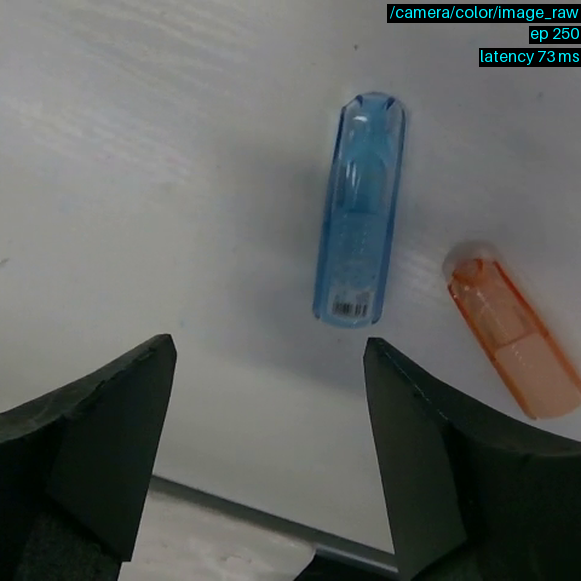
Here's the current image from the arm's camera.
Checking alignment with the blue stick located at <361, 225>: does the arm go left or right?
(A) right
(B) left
A

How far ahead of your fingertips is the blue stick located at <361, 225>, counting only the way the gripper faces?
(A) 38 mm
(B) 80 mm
A

